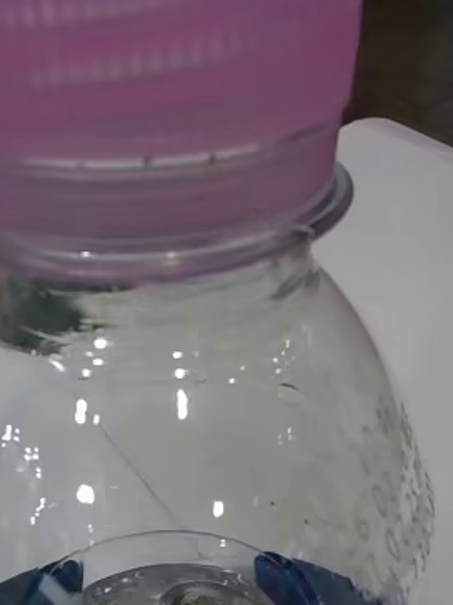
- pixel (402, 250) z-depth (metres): 0.764
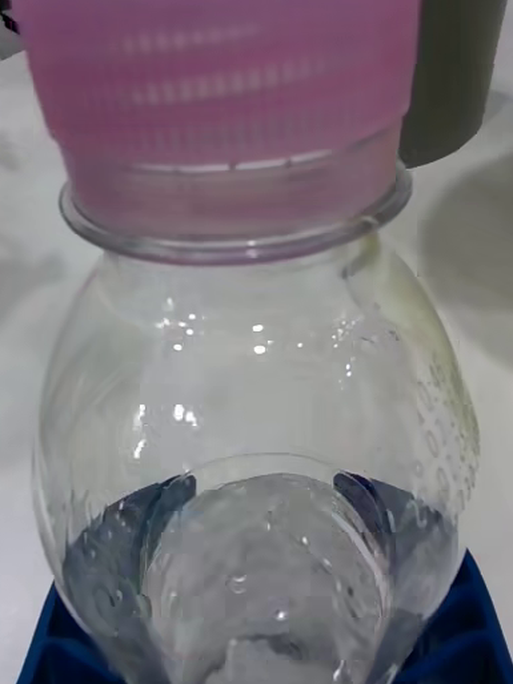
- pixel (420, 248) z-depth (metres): 0.357
